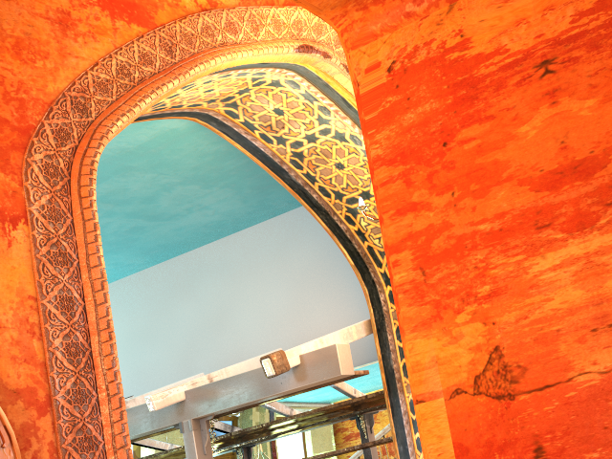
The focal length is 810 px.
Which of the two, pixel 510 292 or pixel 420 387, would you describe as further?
pixel 420 387

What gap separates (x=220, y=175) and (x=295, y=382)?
216 centimetres

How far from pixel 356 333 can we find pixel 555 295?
575 centimetres

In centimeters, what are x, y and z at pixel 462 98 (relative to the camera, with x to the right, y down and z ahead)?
(38, -34, 213)

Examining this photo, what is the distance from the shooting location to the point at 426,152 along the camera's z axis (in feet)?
7.16

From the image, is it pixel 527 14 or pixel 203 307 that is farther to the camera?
pixel 203 307

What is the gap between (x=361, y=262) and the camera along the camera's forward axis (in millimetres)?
7617

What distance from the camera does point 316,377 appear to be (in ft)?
22.3

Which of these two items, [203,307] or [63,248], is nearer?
[63,248]

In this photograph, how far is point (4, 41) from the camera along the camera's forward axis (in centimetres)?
433

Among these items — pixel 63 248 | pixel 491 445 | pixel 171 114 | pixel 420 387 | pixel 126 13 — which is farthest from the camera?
pixel 171 114

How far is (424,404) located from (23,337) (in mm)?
2269

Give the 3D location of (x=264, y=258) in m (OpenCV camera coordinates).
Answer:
(-0.43, 0.32, 9.41)

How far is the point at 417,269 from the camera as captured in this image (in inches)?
84.7

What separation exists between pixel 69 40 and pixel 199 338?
5.69 metres

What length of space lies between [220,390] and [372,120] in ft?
17.9

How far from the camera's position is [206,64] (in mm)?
5143

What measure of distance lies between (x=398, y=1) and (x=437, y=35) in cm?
15

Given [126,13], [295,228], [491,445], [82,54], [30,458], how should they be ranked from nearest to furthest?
[491,445] → [30,458] → [82,54] → [126,13] → [295,228]

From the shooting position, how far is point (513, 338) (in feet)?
6.36

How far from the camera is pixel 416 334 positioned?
2.13 metres

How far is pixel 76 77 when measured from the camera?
4545 millimetres

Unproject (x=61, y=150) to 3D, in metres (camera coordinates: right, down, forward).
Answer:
(-1.06, -0.33, 4.31)
